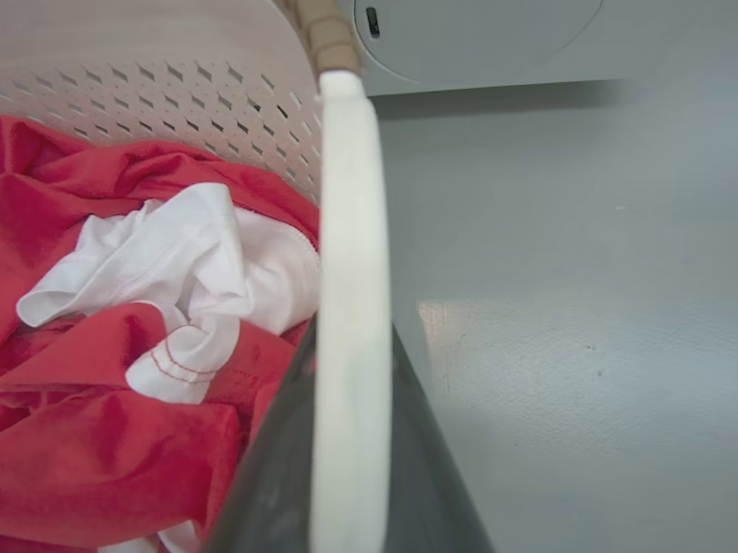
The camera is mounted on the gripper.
* **distance from camera to the surface at [624, 369]:** 7.3 inches
* **the surface at [624, 369] to the surface at [649, 258] dist:** 2.1 inches
* **depth at the surface at [634, 393]:** 7.2 inches
* **range to the surface at [275, 298]:** 6.3 inches
